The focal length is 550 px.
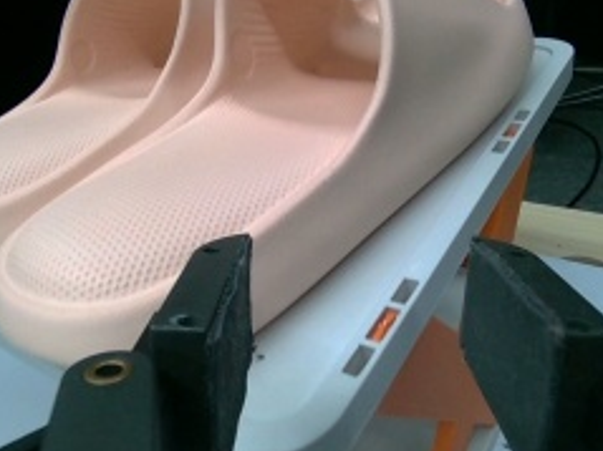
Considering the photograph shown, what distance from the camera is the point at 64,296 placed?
0.132m

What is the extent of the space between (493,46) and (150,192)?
0.457 feet

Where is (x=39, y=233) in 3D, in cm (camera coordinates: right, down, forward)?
(-7.2, 0.2, 14.9)

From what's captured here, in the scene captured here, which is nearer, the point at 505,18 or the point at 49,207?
the point at 49,207

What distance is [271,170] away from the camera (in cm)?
16.6

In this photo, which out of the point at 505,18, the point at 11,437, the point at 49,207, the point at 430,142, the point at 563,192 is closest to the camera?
the point at 49,207

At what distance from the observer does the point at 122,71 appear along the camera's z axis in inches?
11.52

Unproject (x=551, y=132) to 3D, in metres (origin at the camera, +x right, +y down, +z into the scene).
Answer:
(0.835, -0.312, 1.830)

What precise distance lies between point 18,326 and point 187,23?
0.473 feet

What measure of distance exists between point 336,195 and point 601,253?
34.8 cm

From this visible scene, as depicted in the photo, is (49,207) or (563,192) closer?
(49,207)

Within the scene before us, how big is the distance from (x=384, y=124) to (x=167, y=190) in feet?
0.223

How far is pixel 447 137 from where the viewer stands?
191 mm

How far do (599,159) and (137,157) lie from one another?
1755 millimetres

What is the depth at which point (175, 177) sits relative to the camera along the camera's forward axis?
0.536 feet

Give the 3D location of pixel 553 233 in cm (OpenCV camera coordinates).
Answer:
(20.9, 0.6, 45.2)

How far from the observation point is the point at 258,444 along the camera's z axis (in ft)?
0.389

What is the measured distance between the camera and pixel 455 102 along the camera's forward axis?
192 millimetres

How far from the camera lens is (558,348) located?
0.064 meters

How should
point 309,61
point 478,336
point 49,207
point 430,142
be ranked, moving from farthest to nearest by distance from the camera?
point 309,61
point 430,142
point 49,207
point 478,336

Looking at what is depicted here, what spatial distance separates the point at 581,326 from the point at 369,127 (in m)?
0.110

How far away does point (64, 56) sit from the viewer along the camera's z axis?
270 mm

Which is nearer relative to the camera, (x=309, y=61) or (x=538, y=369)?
(x=538, y=369)
